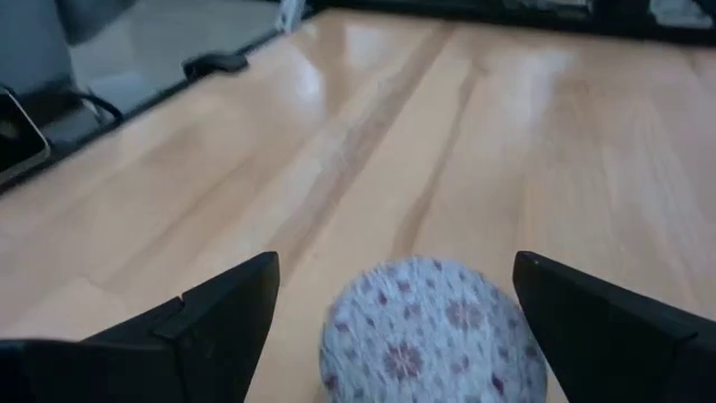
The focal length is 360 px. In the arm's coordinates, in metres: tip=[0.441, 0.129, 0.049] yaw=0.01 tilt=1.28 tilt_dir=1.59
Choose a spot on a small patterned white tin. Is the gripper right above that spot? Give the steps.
Small patterned white tin: at (431, 329)
Where the gripper would land: (389, 349)
Gap right in the picture ≈ 0.008 m
Gap up in the picture ≈ -0.022 m (measured parallel to the ground, though from here the point appears above the landing spot)
Picture right, in the arm's axes = (cos(yaw), sin(yaw)) = (cos(0.01), sin(0.01)) = (1.000, 0.010)
Picture up, in the arm's axes = (-sin(yaw), cos(yaw)) = (-0.010, 1.000)
Move = gap right × picture right + gap up × picture up = 0.008 × (1.000, 0.010) + (-0.022) × (-0.010, 1.000) = (0.008, -0.022) m
Goal = tip + move = (0.441, 0.129) + (0.008, -0.022) = (0.449, 0.107) m
Distance to move = √(0.008² + (-0.022)²) = 0.023 m
Lined up (within 0.02 m)? 0.023 ≥ 0.02, so no
